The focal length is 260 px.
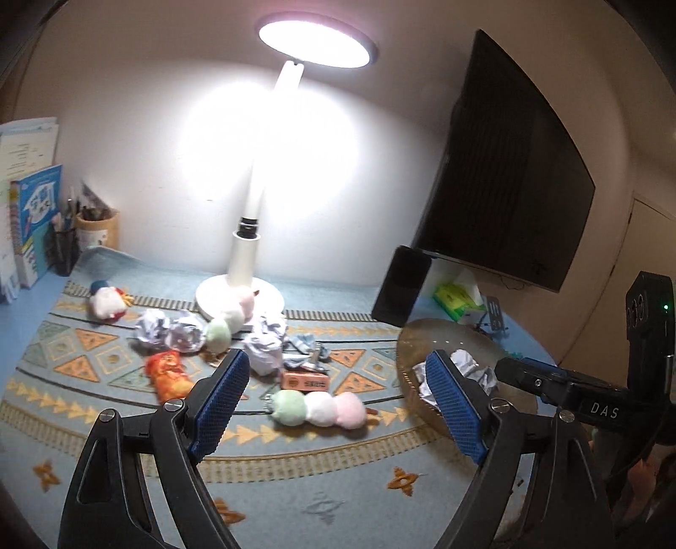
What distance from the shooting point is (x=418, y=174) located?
51.6cm

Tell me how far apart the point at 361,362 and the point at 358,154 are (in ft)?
1.237

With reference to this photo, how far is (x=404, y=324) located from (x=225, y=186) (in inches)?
17.14

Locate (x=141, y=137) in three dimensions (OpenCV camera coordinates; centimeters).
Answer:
(-34.1, -25.5, 30.9)

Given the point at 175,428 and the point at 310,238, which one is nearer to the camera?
the point at 175,428

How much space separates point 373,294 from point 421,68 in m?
0.532

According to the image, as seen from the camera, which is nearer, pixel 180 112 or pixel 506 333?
pixel 180 112

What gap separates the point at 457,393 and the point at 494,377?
34.8 centimetres

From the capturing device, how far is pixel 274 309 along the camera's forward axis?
1.374 ft

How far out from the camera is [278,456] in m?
0.218

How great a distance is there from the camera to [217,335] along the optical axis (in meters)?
0.293

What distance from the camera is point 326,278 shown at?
1.877 feet

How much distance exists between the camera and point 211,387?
0.263ft

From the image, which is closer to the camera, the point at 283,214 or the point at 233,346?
the point at 233,346

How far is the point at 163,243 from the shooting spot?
415mm

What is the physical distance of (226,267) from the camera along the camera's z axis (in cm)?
48.5

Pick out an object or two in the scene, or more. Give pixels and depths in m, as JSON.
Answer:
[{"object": "plush skewer", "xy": [319, 408], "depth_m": 0.262}, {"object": "dark monitor", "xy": [507, 169], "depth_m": 0.448}]

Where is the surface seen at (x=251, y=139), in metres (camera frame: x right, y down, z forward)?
(-0.145, -0.247, 0.385)
